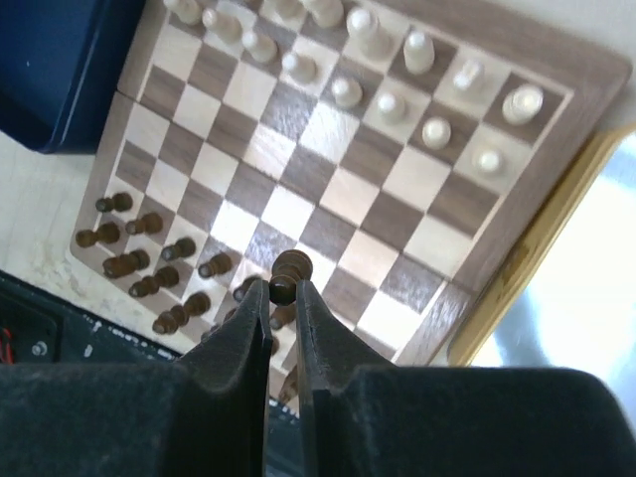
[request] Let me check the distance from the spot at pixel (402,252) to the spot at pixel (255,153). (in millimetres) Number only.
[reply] 116
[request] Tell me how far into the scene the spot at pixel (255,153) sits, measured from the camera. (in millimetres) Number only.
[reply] 288
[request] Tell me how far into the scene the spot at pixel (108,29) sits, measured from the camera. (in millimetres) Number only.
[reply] 282
